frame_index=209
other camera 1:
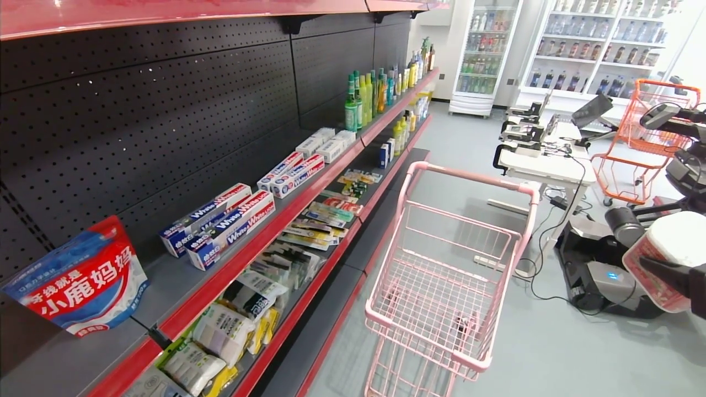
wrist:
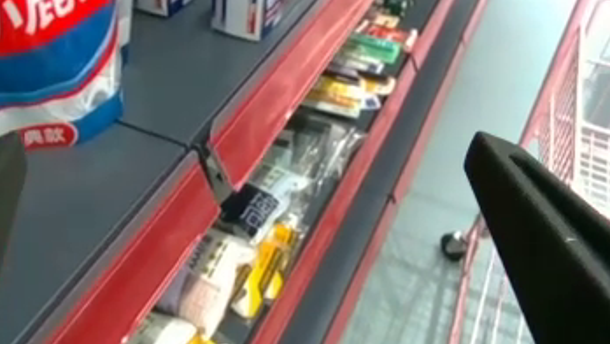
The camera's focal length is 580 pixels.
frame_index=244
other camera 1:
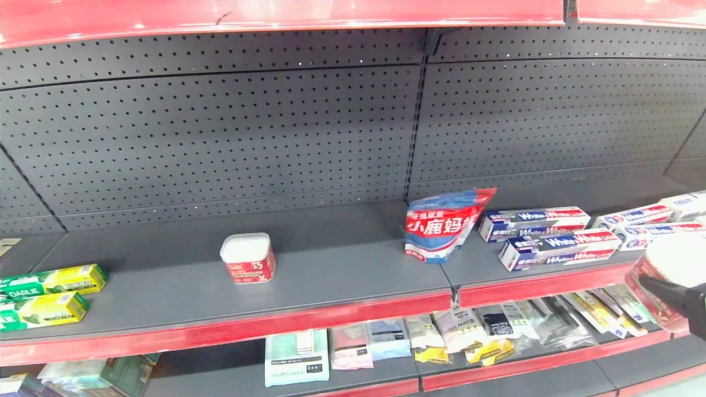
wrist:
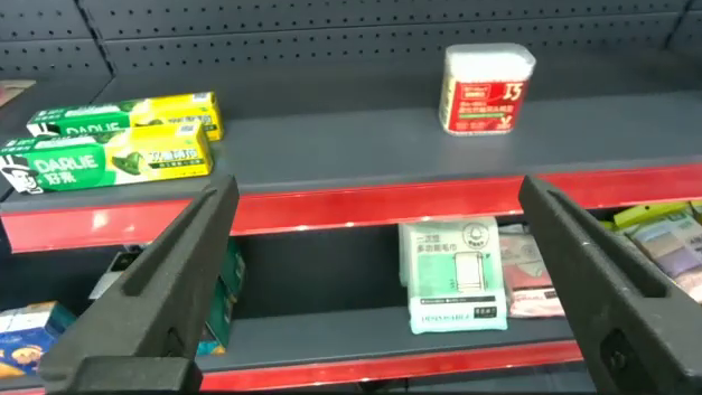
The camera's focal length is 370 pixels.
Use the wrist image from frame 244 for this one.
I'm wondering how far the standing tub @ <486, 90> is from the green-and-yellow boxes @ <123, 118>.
0.382 m
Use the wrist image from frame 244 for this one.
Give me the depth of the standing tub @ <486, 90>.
0.373 m
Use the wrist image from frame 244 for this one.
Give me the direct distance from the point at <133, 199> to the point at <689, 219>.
1.006 m
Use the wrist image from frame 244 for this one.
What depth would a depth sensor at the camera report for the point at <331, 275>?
0.759 m
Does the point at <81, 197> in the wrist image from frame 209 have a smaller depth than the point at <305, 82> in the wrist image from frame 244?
yes
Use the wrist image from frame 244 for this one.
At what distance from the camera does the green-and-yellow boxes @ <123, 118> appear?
0.395 m
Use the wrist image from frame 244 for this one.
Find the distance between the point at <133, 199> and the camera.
0.360 m
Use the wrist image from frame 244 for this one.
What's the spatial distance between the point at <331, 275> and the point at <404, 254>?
0.168 m
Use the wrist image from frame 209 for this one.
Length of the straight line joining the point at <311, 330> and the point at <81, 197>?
0.914 m
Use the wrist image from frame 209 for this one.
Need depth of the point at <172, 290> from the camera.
0.699 m
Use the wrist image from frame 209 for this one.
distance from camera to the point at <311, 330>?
1.160 m
